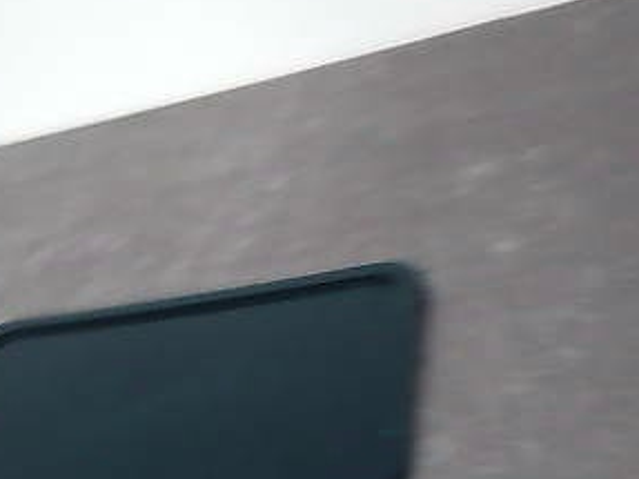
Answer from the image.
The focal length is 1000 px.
The surface at (145, 306) lies at a distance from the black tray at (174, 402) of about 8.9 centimeters.
In camera coordinates, the surface at (421, 157) has a depth of 59.7 centimeters.
The black tray at (174, 402) has a depth from the camera of 46.9 centimeters.
